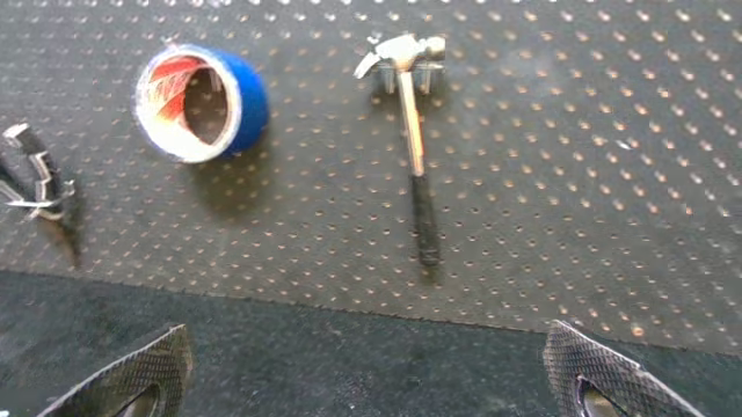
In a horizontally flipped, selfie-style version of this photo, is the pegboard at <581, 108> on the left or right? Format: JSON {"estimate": "left"}
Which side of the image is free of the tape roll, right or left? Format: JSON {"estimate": "right"}
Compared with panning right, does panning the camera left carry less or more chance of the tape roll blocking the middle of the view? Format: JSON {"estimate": "more"}
